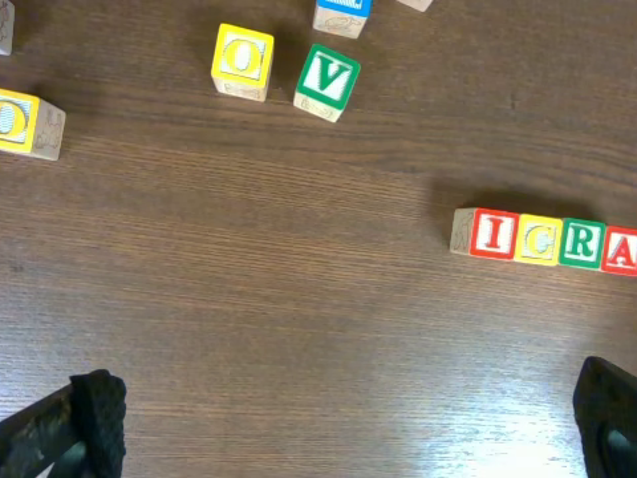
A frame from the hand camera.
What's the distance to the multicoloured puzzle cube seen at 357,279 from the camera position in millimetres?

multicoloured puzzle cube not found

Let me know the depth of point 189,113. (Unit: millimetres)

268

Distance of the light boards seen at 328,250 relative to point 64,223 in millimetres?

light boards not visible

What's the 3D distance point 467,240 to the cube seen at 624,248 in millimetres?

107

